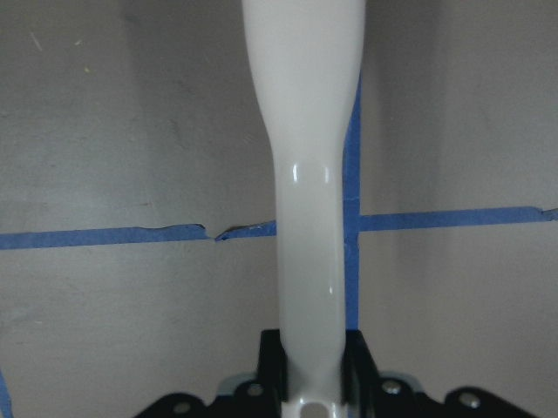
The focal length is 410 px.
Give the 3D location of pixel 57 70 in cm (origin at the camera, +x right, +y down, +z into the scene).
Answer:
(-11.2, -7.1, 20.3)

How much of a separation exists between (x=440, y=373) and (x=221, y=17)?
0.251 m

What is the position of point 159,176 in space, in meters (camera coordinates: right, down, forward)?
(-0.066, -0.019, 0.222)

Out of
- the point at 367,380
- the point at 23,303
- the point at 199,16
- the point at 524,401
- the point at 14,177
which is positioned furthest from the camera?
the point at 524,401

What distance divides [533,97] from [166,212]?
0.203 metres

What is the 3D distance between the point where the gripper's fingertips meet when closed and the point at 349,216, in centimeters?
9.1

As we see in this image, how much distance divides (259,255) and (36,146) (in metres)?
0.135

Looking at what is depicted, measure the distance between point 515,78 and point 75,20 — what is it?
0.219 m

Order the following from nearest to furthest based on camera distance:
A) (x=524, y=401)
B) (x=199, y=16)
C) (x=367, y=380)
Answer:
(x=367, y=380) → (x=199, y=16) → (x=524, y=401)

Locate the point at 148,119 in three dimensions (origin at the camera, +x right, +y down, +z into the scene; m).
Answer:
(-0.069, -0.048, 0.211)

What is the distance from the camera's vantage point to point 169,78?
0.670 feet

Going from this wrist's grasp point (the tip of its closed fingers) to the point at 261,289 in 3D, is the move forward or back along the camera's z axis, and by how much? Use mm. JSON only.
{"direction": "forward", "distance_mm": 86}

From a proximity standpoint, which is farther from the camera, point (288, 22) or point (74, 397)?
point (74, 397)

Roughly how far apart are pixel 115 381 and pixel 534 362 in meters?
0.277

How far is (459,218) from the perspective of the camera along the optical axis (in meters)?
0.229

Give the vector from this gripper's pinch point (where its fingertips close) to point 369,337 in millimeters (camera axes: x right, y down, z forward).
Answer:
(44, 23, 97)

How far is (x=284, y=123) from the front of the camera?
0.133m

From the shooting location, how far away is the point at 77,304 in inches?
9.88

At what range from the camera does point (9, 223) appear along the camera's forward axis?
233mm

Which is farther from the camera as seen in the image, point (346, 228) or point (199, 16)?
point (346, 228)

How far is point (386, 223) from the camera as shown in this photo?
0.755ft

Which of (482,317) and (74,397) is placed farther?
(74,397)

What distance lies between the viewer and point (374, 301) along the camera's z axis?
24.8cm

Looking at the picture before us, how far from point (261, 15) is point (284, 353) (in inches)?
4.42

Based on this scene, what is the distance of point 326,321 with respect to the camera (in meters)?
0.135

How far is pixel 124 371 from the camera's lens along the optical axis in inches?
10.57

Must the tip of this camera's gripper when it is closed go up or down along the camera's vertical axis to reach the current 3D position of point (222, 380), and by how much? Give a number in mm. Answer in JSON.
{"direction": "down", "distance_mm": 55}
